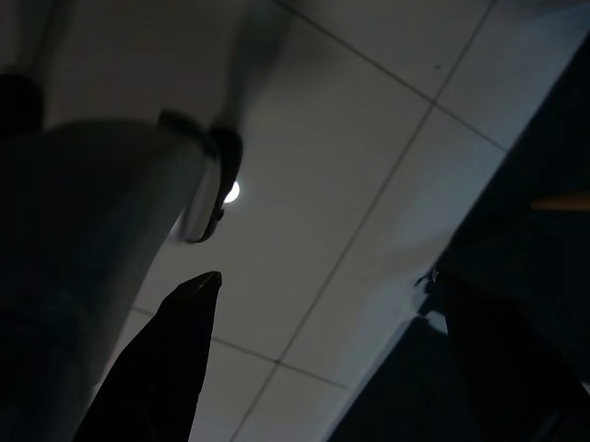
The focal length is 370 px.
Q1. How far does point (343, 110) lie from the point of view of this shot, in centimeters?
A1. The depth is 58 cm.

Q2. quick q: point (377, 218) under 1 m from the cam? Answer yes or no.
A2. Yes

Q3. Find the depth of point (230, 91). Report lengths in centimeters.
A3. Somewhere near 55 cm.

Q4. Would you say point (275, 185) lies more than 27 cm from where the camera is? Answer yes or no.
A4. Yes

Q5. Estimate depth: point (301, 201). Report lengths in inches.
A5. About 24 in from the camera.

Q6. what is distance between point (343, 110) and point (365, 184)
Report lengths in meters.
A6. About 0.12 m apart.

